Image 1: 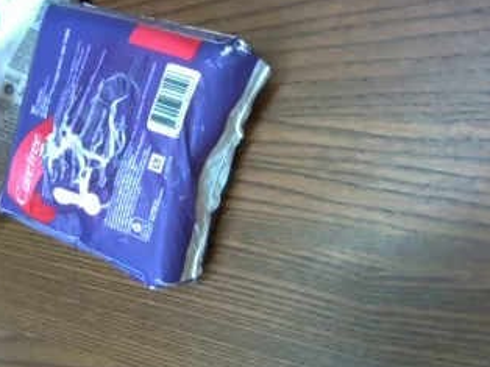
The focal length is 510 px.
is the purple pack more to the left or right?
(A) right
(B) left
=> B
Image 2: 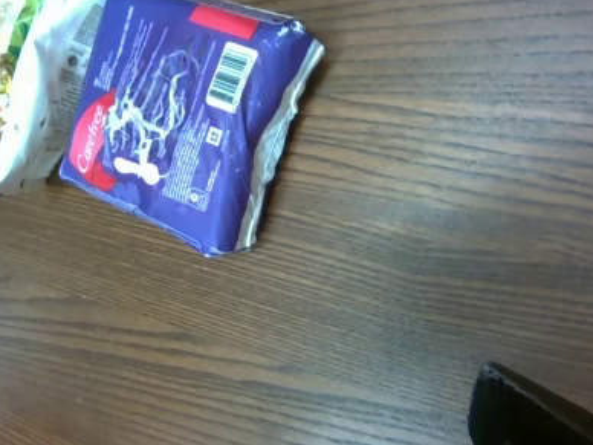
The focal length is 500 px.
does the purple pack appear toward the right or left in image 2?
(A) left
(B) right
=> A
